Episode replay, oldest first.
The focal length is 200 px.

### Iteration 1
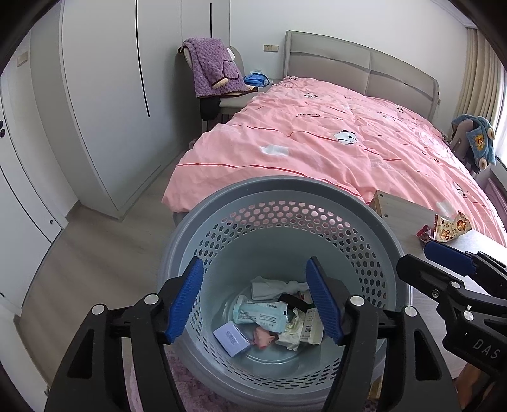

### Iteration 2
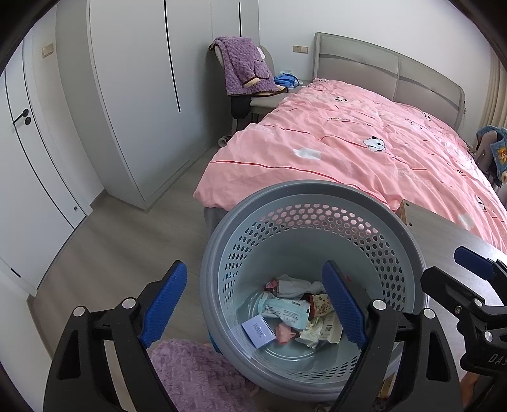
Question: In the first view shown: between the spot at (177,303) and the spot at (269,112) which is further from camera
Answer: the spot at (269,112)

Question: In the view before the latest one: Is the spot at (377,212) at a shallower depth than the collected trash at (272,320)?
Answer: yep

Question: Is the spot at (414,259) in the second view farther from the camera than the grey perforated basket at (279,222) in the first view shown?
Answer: nope

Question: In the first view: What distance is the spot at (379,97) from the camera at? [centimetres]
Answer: 149.2 cm

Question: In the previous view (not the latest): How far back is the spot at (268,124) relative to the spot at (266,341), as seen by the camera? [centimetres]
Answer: 33.1 cm

